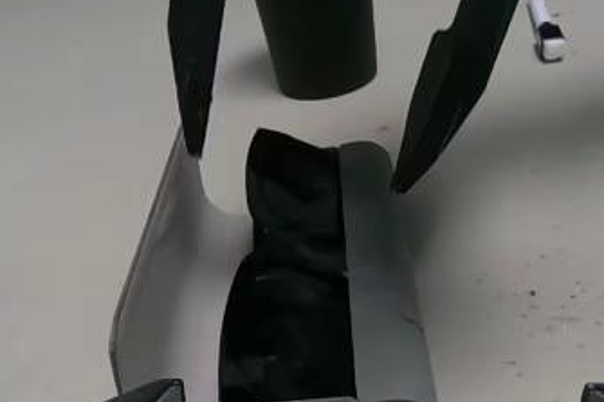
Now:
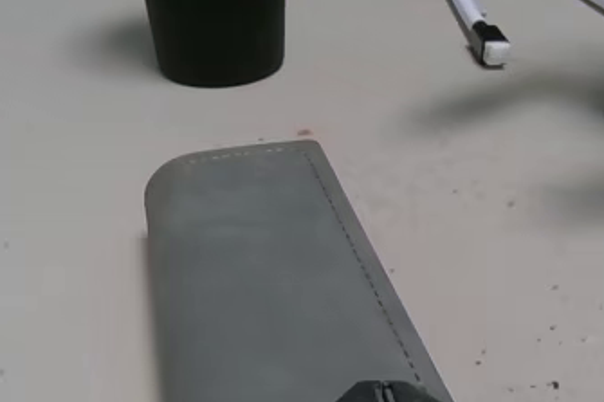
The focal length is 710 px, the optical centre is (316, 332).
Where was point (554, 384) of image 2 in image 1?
[531, 293]
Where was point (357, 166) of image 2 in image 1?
hidden
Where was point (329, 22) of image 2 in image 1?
[420, 37]
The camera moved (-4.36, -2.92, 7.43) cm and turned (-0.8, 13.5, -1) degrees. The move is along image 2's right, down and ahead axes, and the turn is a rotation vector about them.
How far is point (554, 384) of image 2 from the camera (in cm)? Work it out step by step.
In image 1: (531, 293)
Lens distortion: small
Without the rotation = (531, 293) rotated by (0.8, -13.5, 1) degrees = (358, 287)
Shift in x = 358 - 554 = -196 px
Pixels from centre = 358 - 316 = 42 px
Depth = (focal length · move right - pixels from centre · move ahead) / shift = (710 · (-4.36) - 42 · 7.43) / (-196) = (-3095.6 - 312.06) / (-196) = -3407.66 / (-196) = 17.4 cm
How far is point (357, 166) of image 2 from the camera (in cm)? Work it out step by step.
In image 1: hidden, so can't triangulate
Estimated depth ≈ 25.9 cm
